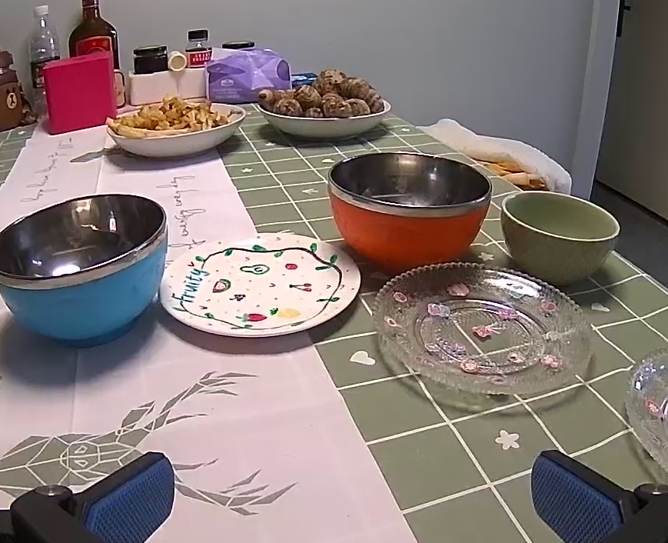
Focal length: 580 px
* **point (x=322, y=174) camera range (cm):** 67.1
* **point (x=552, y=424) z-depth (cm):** 30.6
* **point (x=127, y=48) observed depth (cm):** 108.0
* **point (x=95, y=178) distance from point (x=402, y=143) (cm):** 41.4
